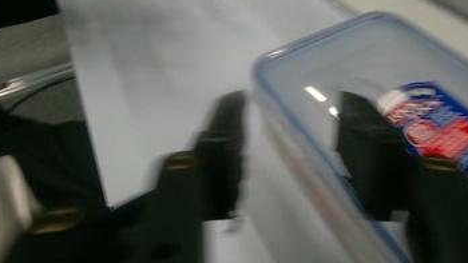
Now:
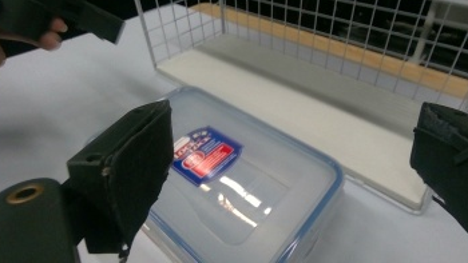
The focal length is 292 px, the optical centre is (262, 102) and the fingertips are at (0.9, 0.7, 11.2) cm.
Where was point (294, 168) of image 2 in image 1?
out of view
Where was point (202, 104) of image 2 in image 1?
[412, 45]
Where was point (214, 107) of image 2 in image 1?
[432, 53]
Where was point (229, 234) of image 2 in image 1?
out of view
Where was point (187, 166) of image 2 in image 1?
[414, 141]
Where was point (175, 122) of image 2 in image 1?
[377, 63]
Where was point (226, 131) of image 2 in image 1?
[465, 98]
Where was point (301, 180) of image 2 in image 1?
out of view
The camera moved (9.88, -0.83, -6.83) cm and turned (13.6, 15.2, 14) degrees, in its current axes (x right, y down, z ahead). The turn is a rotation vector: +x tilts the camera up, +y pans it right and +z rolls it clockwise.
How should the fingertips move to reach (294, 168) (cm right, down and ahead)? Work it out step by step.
Same point in image 1: out of view, so can't triangulate
Depth ≈ 22.0 cm
Right of the camera = (x − centre x) × depth ÷ focal length = (294 − 262) × 22.0 ÷ 292 = 2.4 cm
Down from the camera = (y − centre y) × depth ÷ focal length = (168 − 102) × 22.0 ÷ 292 = 5.0 cm
From the fingertips = (right, down, depth) − fingertips = (2.4, 5.0, 22.0) − (0.9, 0.7, 11.2) = (1.5, 4.3, 10.8) cm
Between the fingers? no
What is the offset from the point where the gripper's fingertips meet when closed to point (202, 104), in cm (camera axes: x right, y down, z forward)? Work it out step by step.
Same point in image 1: (412, 45)
Lens distortion: small
With the camera's turn undone = (412, 45) rotated by (-13.6, -15.2, -14) degrees = (314, 95)
Shift in x = 314 − 202 = 112 px
Pixels from centre = 314 − 262 = 52 px
Depth = (focal length × move right − pixels from centre × move ahead) ÷ shift = (292 × 9.88 − 52 × (-6.83)) ÷ 112 = (2884.96 − (-355.16)) ÷ 112 = 3240.12 ÷ 112 = 28.9 cm
Right of the camera = (x − centre x) × depth ÷ focal length = (202 − 262) × 28.9 ÷ 292 = -5.9 cm
Down from the camera = (y − centre y) × depth ÷ focal length = (104 − 102) × 28.9 ÷ 292 = 0.2 cm
From the fingertips = (right, down, depth) − fingertips = (-5.9, 0.2, 28.9) − (0.9, 0.7, 11.2) = (-6.8, -0.5, 17.7) cm
Between the fingers? no
